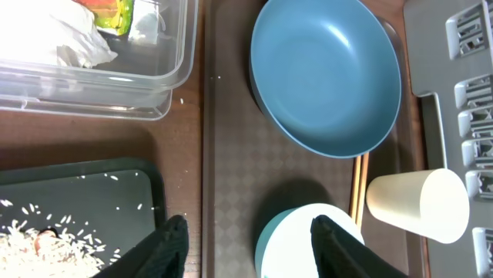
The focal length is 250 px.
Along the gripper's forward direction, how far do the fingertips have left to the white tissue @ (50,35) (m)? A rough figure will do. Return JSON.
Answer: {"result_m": 0.13}
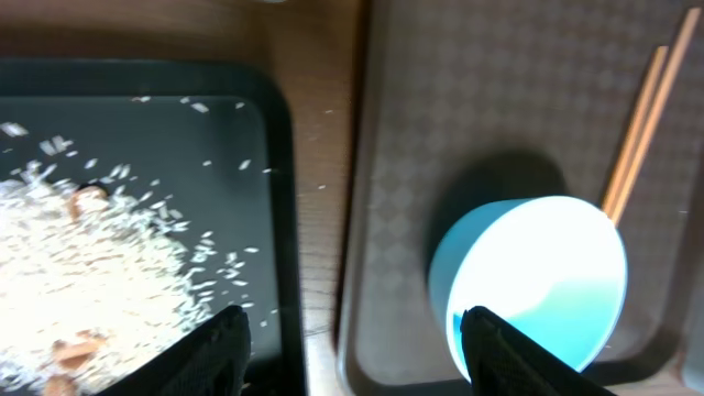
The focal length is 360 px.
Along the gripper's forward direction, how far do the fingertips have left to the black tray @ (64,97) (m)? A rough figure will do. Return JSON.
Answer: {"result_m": 0.09}
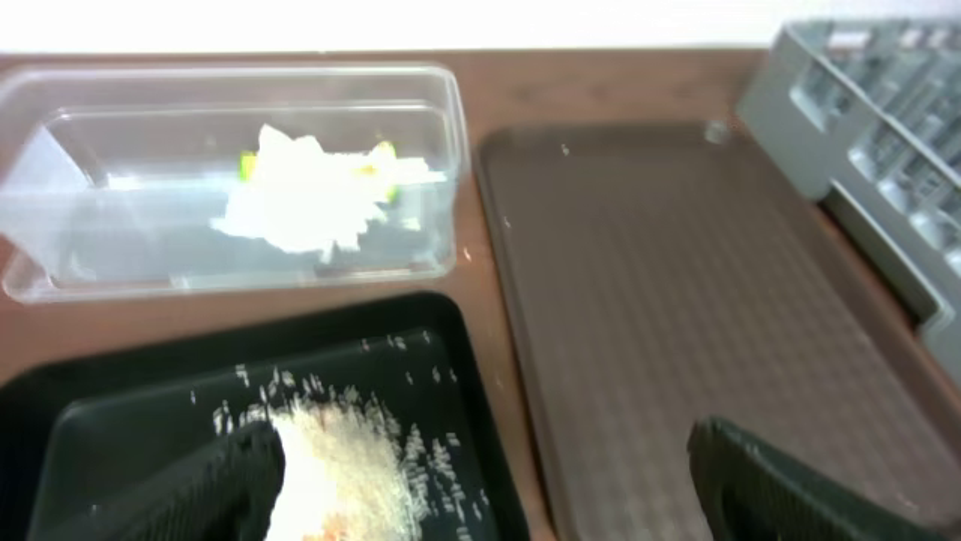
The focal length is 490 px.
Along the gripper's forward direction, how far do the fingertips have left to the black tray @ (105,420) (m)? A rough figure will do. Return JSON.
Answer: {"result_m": 0.16}
